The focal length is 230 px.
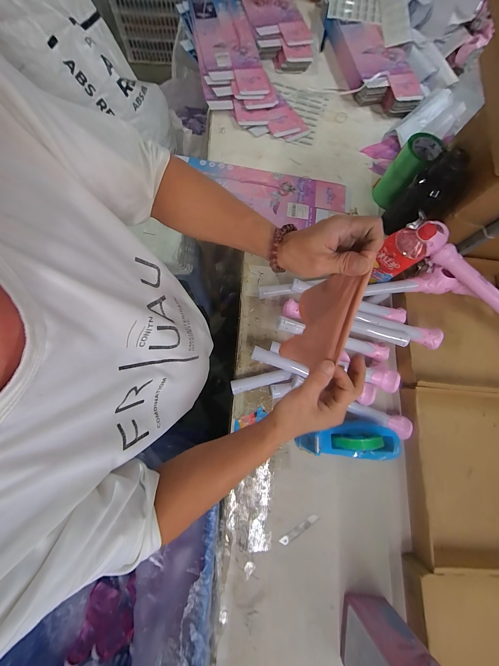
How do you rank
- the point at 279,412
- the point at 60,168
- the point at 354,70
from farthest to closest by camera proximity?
the point at 354,70 > the point at 279,412 > the point at 60,168

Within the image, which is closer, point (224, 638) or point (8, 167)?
point (8, 167)

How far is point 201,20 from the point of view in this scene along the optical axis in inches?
34.18

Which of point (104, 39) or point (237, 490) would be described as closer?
point (237, 490)

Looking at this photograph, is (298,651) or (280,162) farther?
(280,162)

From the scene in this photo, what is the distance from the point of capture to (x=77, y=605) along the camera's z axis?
0.489 meters

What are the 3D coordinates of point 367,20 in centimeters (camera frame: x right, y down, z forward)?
(47.5, -125.9, 92.4)

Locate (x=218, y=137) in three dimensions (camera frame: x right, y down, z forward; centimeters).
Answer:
(-10.5, -66.4, 78.0)

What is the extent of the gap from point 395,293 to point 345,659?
81.5cm

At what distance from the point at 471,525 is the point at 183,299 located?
0.879 metres

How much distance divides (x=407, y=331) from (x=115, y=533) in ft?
2.174

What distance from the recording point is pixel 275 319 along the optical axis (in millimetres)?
646

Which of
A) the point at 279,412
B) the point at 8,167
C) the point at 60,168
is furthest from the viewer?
the point at 279,412

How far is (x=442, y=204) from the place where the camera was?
23.03 inches

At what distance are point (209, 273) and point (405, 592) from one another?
3.680ft

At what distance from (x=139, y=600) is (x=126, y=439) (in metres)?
0.472

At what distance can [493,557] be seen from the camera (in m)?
0.537

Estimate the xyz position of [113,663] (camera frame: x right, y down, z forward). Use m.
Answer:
(-0.327, 0.794, 0.551)

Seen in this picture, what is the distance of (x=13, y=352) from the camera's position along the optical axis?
0.152 metres

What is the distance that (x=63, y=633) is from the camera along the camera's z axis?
1.657 ft

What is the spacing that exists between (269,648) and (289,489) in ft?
0.945

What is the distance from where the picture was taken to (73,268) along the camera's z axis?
7.39 inches

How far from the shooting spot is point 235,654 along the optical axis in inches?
18.65
